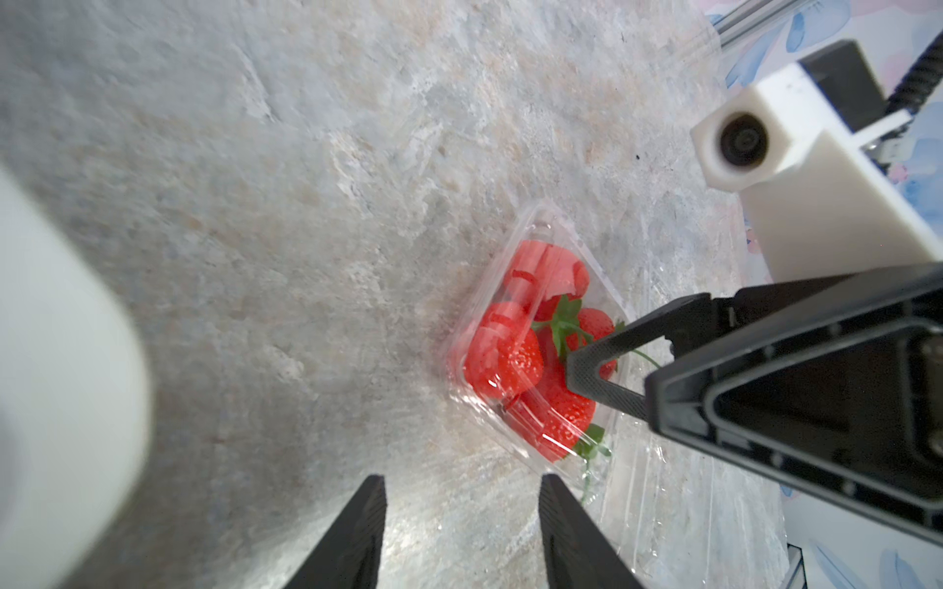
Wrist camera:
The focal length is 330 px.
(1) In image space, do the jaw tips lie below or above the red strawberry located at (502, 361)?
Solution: The jaw tips appear below the red strawberry located at (502, 361) in the camera image.
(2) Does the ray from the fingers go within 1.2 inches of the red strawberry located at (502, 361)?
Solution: yes
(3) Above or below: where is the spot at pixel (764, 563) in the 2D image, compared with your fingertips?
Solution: The spot at pixel (764, 563) appears below the fingertips in the 2D image.
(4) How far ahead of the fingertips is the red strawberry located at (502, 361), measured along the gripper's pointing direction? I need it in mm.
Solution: Roughly 50 millimeters ahead of the tips.
